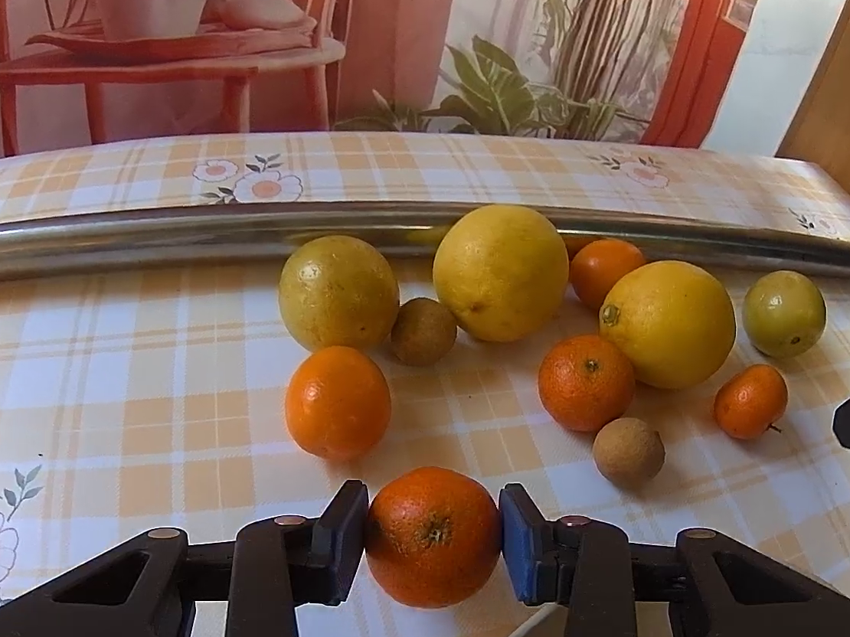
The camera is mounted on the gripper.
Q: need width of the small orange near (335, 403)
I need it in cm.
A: 3.5 centimetres
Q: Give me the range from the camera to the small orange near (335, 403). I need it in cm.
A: 18.1 centimetres
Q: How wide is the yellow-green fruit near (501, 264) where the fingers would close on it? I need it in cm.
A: 5.4 centimetres
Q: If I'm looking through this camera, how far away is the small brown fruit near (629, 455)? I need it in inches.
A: 7.7 inches
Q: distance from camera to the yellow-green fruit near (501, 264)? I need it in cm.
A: 21.4 centimetres
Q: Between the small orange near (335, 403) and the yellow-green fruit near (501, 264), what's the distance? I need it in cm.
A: 8.2 centimetres
